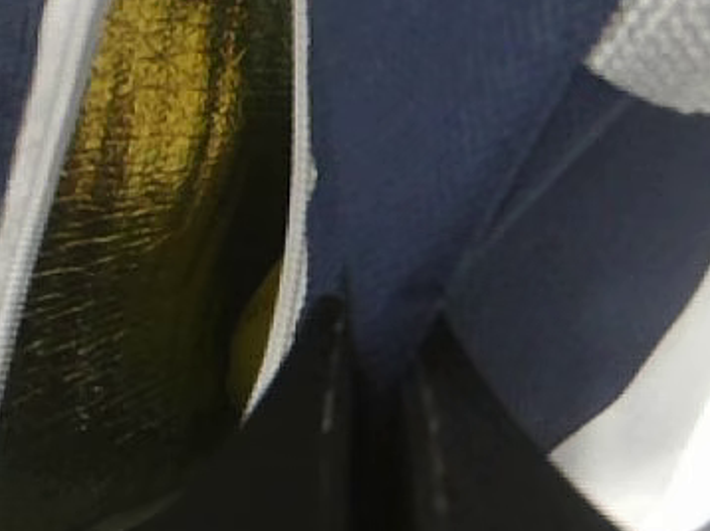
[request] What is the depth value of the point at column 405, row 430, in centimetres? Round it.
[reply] Close to 9 cm.
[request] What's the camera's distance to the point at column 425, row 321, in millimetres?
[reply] Close to 107 mm.
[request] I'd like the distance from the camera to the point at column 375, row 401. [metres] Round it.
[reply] Estimated at 0.11 m.
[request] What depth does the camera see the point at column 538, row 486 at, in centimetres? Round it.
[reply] Its depth is about 8 cm.
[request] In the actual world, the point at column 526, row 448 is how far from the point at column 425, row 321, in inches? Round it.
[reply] My estimate is 1 in.
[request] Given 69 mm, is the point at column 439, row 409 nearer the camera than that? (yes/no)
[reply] No
